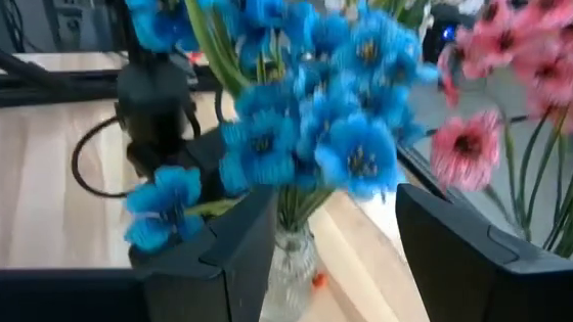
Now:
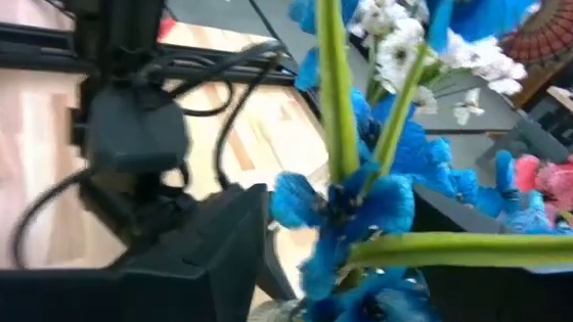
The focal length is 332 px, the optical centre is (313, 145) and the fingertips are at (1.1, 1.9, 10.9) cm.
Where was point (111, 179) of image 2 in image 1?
[143, 135]
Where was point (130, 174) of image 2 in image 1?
[148, 118]
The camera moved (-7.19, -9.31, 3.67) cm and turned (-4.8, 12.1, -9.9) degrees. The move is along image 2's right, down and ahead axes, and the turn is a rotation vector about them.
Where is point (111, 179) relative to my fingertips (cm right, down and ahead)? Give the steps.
Match in image 1: (143, 135)
Lens distortion: small
With the camera's turn undone = (143, 135) rotated by (4.8, -12.1, 9.9) degrees = (48, 63)
Disparity in y = 63 − 179 = -116 px
Pixels from centre = 63 − 145 = -82 px
Depth = (focal length × move down − pixels from centre × move ahead) ÷ disparity = (332 × (-9.31) − (-82) × 3.67) ÷ (-116) = (-3090.92 − (-300.94)) ÷ (-116) = -2789.98 ÷ (-116) = 24.1 cm
Right of the camera = (x − centre x) × depth ÷ focal length = (111 − 313) × 24.1 ÷ 332 = -14.7 cm
Down from the camera = (y − centre y) × depth ÷ focal length = (179 − 145) × 24.1 ÷ 332 = 2.5 cm
From the fingertips = (right, down, depth) − fingertips = (-14.7, 2.5, 24.1) − (1.1, 1.9, 10.9) = (-15.8, 0.6, 13.2) cm
Between the fingers? no
